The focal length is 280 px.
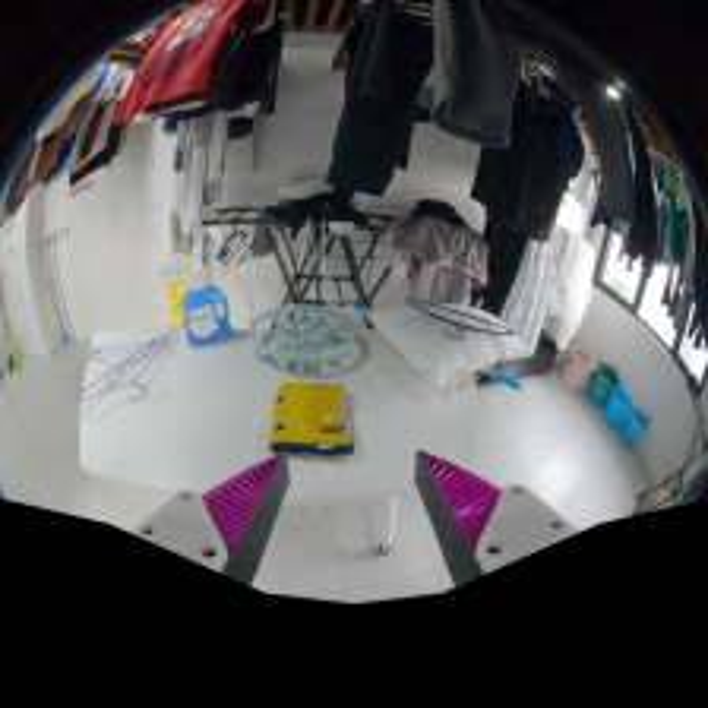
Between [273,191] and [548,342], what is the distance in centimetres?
306.5

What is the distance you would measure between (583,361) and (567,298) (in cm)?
71.6

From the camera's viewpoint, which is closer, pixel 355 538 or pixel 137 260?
pixel 355 538

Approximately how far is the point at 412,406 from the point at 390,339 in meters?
0.230

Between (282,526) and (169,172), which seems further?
(169,172)

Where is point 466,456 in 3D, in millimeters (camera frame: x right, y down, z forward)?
(254, 235, 561)

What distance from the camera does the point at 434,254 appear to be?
126.1 centimetres

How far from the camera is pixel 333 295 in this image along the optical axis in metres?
1.875

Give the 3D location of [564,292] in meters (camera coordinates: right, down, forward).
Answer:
(1.802, -0.520, 1.818)

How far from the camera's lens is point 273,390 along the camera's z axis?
0.670 meters

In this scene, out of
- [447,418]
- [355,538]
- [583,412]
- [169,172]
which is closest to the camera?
[447,418]

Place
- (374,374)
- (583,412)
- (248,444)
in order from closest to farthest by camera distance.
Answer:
(248,444) < (374,374) < (583,412)

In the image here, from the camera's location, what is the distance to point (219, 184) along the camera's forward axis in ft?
3.013

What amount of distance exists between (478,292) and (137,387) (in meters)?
1.794

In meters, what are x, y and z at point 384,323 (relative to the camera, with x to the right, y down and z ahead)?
(0.092, -0.090, 0.857)

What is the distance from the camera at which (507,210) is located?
2.053 ft

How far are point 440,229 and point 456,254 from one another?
0.153m

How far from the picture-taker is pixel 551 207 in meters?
1.005

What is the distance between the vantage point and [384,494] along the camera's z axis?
18.76 inches

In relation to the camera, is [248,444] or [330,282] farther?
[330,282]

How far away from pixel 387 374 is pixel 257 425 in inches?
15.31

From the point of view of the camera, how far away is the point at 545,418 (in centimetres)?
189.1

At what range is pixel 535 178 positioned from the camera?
96.8 cm
